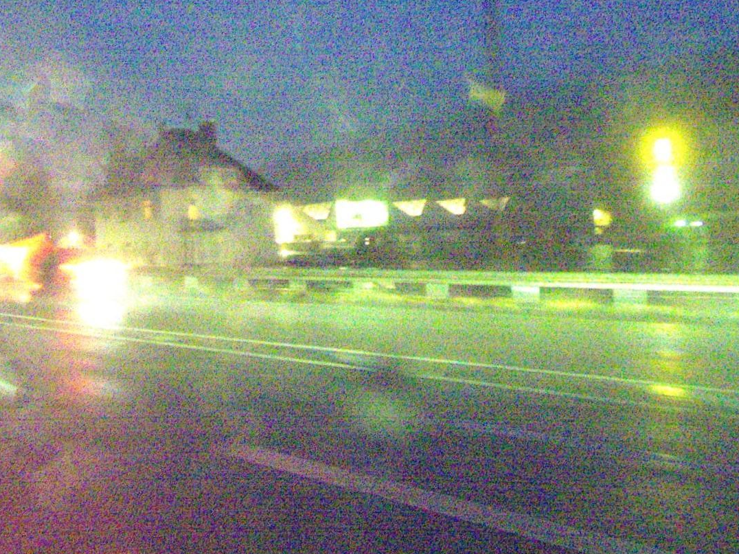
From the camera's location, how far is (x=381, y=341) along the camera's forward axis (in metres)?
10.4

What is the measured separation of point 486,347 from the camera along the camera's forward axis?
9.88 m

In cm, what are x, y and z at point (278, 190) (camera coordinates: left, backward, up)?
(894, -6603, 820)

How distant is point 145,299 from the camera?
15185mm

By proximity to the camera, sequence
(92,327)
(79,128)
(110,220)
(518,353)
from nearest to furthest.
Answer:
(79,128) → (518,353) → (92,327) → (110,220)

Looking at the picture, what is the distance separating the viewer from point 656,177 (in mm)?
51124

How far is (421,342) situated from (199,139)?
59577mm

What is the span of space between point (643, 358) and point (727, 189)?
128 ft

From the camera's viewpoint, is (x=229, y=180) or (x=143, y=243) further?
(x=229, y=180)

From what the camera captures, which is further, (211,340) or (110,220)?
(110,220)

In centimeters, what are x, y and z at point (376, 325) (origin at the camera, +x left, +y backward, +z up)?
(-10, -1199, -81)

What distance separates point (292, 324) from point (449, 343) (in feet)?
11.4

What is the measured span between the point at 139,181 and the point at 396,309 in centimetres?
5046

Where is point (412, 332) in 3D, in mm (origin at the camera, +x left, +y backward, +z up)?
(-651, -11248, -857)

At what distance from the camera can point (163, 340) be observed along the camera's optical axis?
1038 centimetres

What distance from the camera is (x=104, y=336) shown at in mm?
11157

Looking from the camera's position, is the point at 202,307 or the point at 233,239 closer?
the point at 202,307

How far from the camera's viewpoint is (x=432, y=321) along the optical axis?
13014mm

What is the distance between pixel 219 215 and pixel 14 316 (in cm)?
4804

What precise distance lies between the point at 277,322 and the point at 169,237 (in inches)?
1849

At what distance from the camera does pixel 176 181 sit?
58012 millimetres

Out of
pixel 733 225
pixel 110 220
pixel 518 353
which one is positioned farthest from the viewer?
pixel 110 220

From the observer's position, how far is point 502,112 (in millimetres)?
23610
